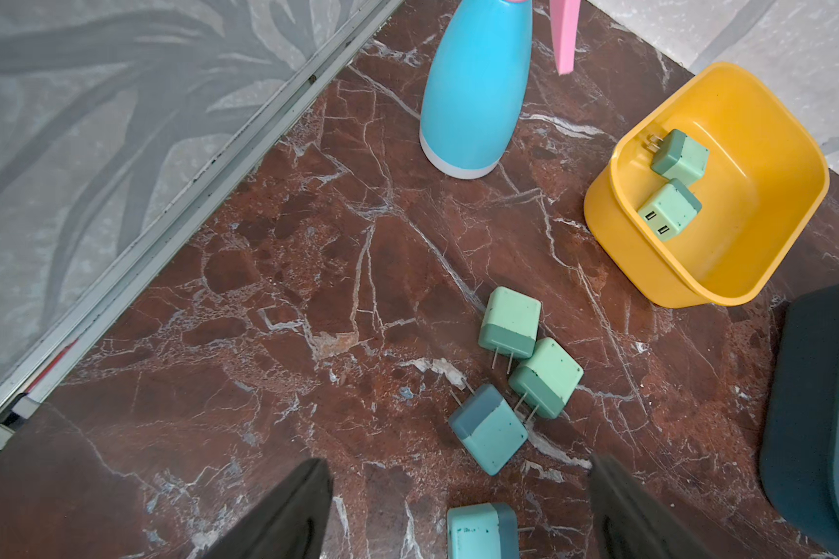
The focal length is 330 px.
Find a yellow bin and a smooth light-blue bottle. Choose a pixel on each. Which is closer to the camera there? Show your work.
Yellow bin: at (750, 227), depth: about 35.3 cm
Smooth light-blue bottle: at (472, 85), depth: about 22.9 cm
Depths: 22.9 < 35.3
Closer: smooth light-blue bottle
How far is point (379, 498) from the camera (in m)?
0.231
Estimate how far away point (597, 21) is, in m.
0.412
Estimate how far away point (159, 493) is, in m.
0.207
